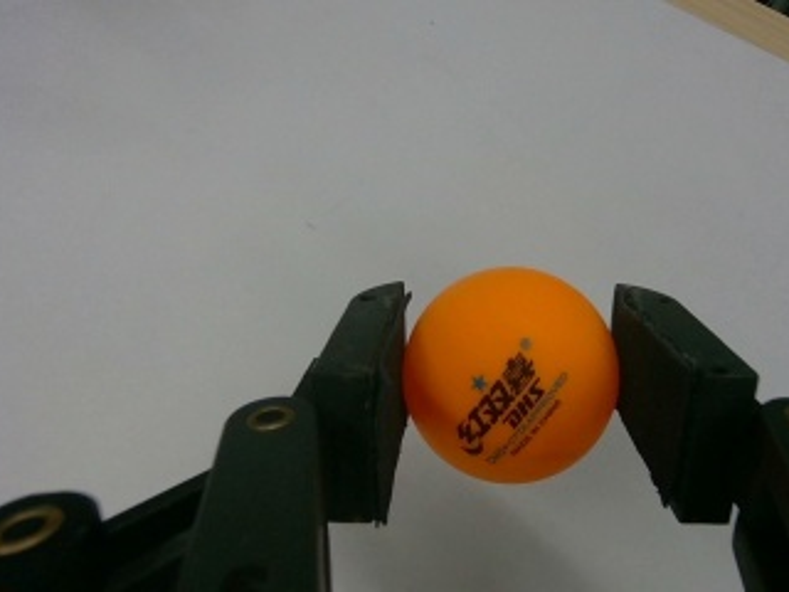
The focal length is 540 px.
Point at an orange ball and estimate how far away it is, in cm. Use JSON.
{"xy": [511, 361], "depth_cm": 7.6}
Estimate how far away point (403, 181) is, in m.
0.20
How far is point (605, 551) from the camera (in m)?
0.14
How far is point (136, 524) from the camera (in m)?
0.06
